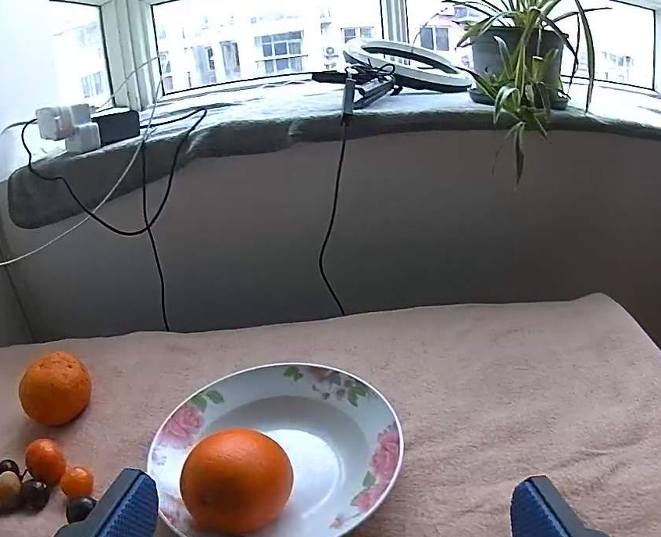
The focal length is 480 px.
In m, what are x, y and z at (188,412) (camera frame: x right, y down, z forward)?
(-0.109, 0.108, 0.346)

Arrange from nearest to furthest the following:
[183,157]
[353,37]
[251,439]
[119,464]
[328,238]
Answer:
[251,439], [119,464], [183,157], [328,238], [353,37]

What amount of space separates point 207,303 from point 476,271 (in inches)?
14.36

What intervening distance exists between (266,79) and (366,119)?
817mm

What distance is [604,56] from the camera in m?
1.235

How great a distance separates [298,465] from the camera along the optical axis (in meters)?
0.320

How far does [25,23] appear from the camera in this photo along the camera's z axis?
0.644m

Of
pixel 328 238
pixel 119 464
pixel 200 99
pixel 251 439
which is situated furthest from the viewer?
pixel 200 99

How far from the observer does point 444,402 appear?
1.213ft

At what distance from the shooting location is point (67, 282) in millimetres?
626

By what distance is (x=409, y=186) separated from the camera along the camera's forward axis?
584 millimetres

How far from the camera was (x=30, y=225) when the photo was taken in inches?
23.15

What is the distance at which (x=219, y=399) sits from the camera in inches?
14.21

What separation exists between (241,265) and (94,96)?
32.26 inches

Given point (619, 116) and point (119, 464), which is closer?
point (119, 464)

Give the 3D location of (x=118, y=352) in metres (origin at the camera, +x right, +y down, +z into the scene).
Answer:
(-0.227, 0.083, 0.475)

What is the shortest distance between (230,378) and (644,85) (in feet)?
5.215

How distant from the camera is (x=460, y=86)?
2.586ft

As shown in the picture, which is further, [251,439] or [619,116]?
[619,116]

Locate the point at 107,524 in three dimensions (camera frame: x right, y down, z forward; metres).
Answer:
(-0.047, 0.052, 0.082)

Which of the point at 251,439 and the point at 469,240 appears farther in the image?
the point at 469,240

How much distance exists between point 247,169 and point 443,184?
0.785 feet

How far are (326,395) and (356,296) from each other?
0.288 meters
